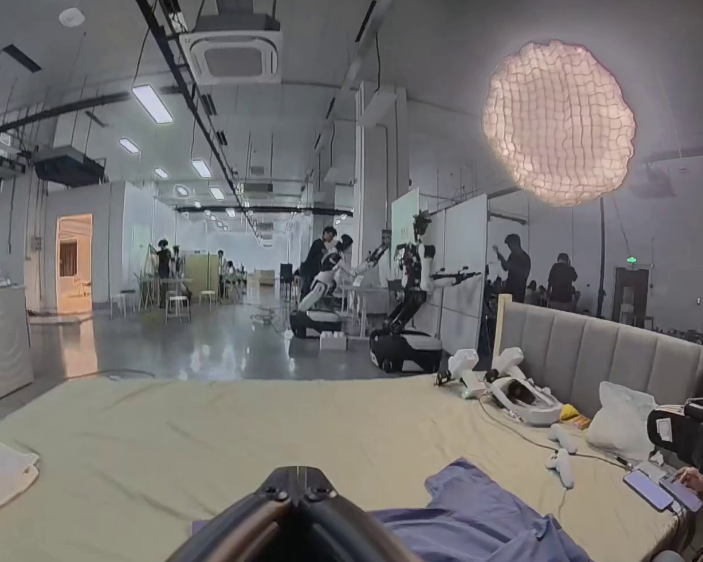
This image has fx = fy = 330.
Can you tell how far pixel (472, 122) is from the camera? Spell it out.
Seven hundred fifty centimetres

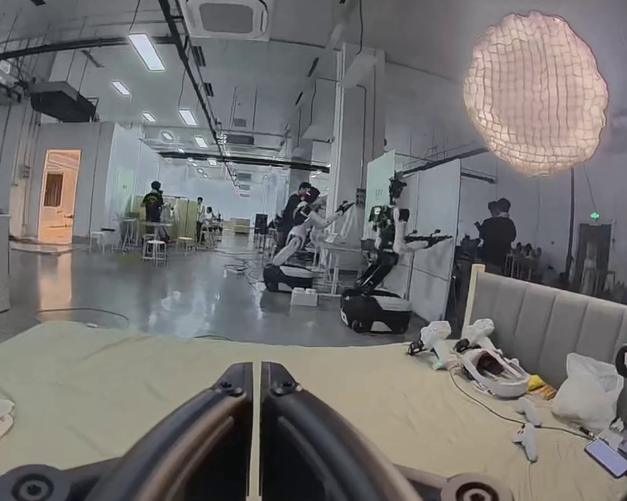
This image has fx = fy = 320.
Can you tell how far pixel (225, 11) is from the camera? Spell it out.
Two hundred sixty-nine centimetres

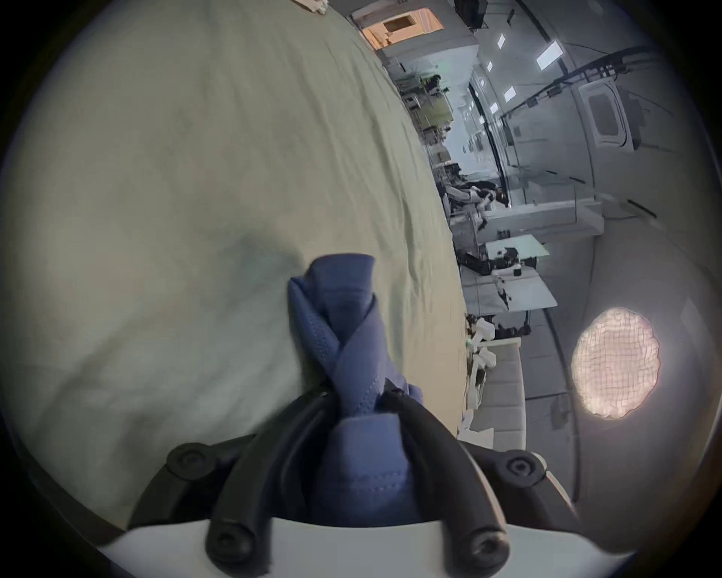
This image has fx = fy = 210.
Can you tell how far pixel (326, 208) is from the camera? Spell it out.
Thirteen centimetres

